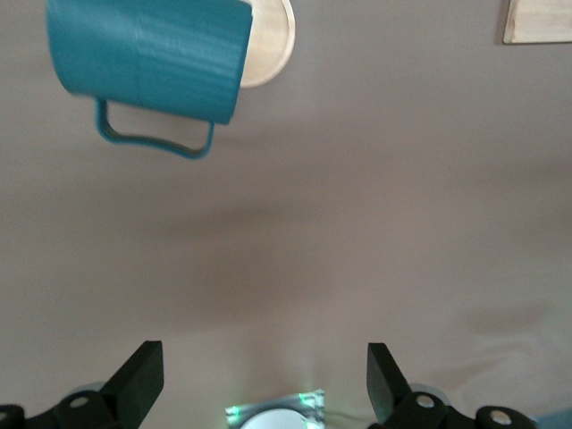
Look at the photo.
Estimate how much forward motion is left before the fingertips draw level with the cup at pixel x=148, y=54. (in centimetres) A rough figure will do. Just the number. 11
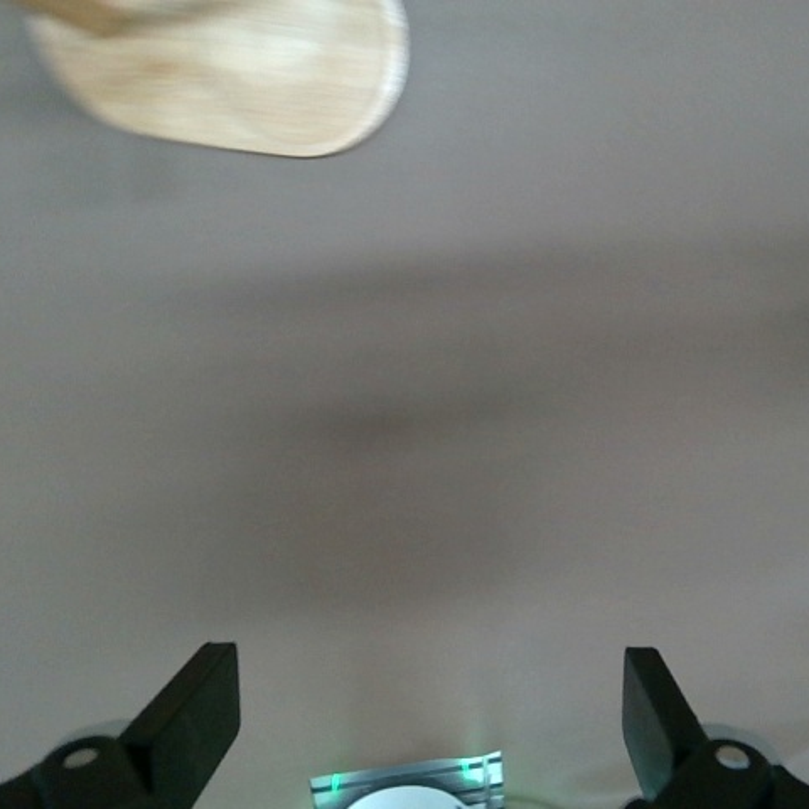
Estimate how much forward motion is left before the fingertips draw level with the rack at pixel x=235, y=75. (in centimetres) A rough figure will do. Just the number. 27
